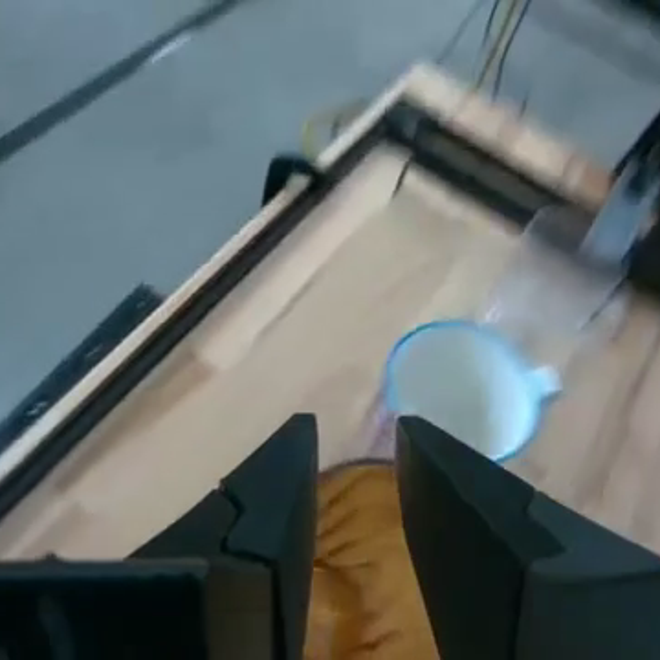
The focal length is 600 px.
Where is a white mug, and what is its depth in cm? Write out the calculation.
Position in the image: (464, 382)
Opposite edges: (393, 349), (541, 415)
Apparent size = √((541 − 393)² + (415 − 349)²) = 162 px
Real size ≈ 8.6 cm
Depth = focal length × real size / apparent size = 600 × 8.6 / 162 = 31.9 cm
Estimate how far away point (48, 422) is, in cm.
51.7
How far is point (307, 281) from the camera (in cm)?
64.0
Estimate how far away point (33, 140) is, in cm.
180.0
